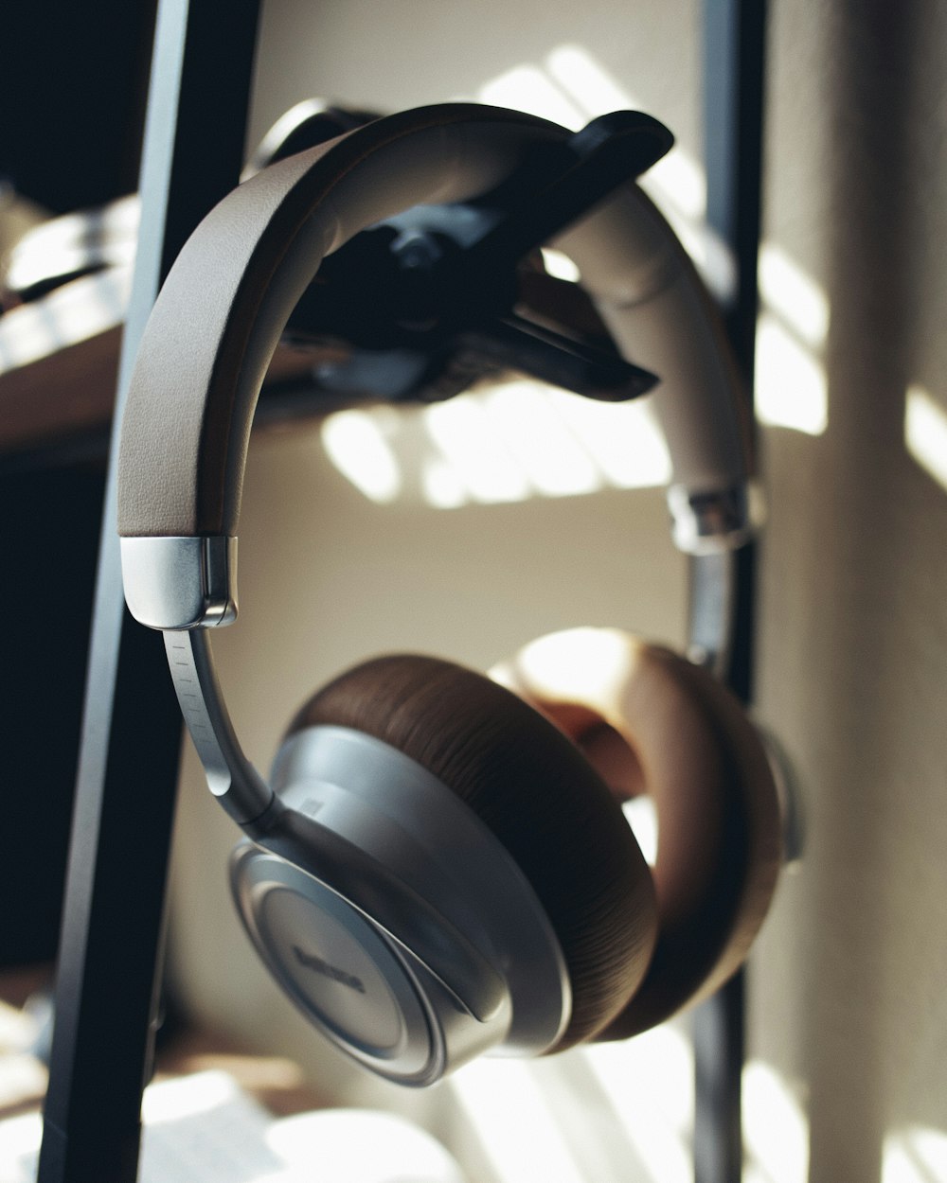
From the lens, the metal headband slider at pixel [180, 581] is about 9.9 inches away.
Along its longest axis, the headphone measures 7.7 inches.
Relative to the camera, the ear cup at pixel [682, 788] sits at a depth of 13.1 inches.
